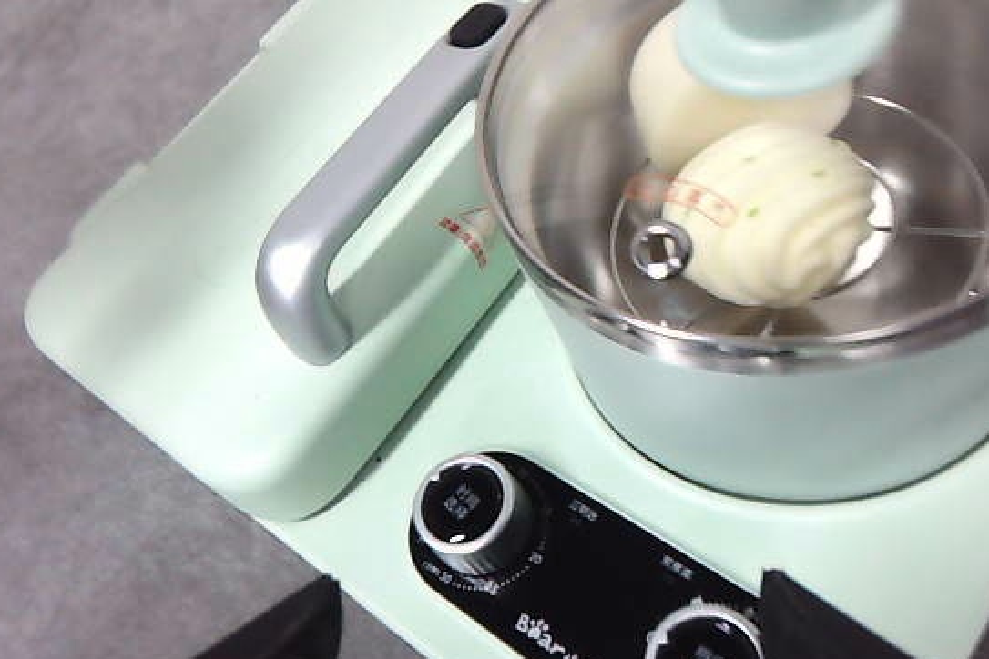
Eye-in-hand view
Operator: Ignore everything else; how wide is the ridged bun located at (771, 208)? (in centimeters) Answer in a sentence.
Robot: The real width of the ridged bun located at (771, 208) is roughly 5.6 centimeters.
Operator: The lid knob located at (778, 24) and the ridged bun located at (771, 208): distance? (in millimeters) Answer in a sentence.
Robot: Taking depth into account, the lid knob located at (778, 24) and the ridged bun located at (771, 208) are 51 millimeters apart.
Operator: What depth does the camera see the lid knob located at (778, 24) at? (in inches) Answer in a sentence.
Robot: The depth of the lid knob located at (778, 24) is 6.9 inches.
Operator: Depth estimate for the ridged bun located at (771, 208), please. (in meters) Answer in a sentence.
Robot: From the viewpoint of this photo, the ridged bun located at (771, 208) is 0.216 meters away.
